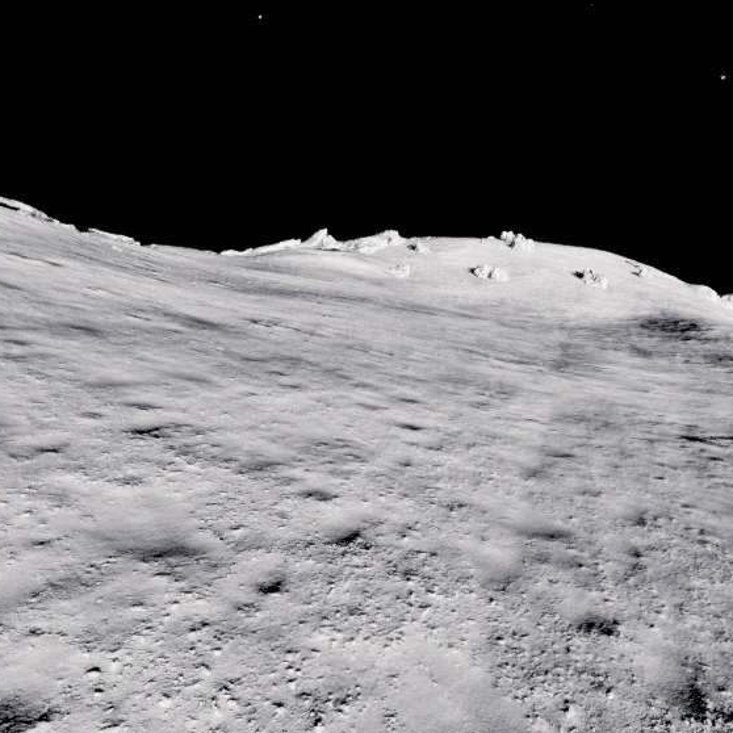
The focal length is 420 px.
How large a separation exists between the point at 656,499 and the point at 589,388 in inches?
445

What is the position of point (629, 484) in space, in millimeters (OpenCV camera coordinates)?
(6092, 2714, 9471)

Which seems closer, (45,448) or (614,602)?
(614,602)

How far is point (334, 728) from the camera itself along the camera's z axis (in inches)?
138

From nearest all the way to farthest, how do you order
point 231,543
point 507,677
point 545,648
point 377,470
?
point 507,677 < point 545,648 < point 231,543 < point 377,470

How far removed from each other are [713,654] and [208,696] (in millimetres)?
5641

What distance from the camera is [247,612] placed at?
4432 mm

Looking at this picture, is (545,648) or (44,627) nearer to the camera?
(44,627)

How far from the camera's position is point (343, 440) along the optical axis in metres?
8.91

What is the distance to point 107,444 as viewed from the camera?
692 centimetres

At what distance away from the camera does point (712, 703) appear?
166 inches

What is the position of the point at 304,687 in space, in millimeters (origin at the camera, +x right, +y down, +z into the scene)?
(-544, 2841, 3784)

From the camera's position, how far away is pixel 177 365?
35.9ft

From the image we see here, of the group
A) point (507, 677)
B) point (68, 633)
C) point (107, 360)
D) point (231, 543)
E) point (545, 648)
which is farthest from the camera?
point (107, 360)

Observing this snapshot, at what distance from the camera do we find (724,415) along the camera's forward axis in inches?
694

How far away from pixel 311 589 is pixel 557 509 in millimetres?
5203

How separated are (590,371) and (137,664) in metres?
25.1

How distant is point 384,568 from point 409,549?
1.94 feet

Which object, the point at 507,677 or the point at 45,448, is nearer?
the point at 507,677

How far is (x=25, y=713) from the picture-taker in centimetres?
323

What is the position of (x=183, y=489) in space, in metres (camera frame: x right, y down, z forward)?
(-2.64, 1.78, 6.24)

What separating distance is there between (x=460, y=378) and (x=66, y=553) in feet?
43.9

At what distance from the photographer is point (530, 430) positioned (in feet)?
39.7
